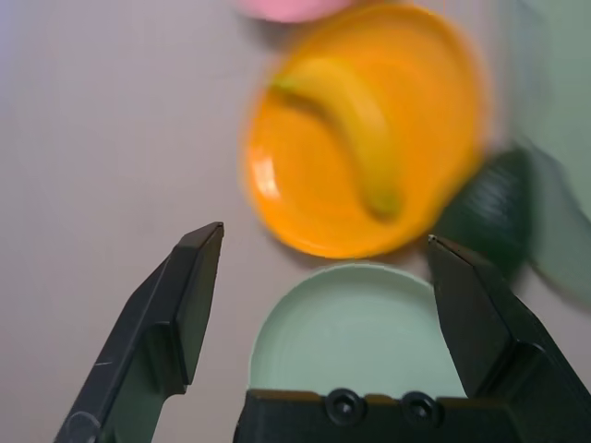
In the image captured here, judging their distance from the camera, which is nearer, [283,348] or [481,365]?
[481,365]

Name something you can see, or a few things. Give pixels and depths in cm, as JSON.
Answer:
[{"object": "avocado", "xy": [489, 211], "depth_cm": 22.1}, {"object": "mint plate", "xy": [352, 323], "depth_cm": 26.3}]

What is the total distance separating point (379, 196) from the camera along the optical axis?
10.42 inches

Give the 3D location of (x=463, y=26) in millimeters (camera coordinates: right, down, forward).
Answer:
(117, -138, 253)

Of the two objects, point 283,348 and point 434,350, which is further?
point 283,348

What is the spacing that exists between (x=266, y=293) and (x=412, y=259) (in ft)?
0.436

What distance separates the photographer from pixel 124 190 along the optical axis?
492mm

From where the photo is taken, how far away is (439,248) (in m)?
0.119

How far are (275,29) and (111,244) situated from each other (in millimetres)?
345

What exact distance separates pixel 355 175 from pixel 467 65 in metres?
0.105

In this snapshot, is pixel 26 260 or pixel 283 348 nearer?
pixel 283 348

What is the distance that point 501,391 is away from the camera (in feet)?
0.279

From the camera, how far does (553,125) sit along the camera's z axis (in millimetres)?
214

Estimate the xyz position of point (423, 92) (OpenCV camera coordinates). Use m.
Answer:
(0.091, -0.093, 0.259)

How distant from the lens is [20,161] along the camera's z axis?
70.7cm

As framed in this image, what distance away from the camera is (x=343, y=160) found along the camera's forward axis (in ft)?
0.969

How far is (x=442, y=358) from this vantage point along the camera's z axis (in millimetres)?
227

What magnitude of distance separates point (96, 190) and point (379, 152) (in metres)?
0.449
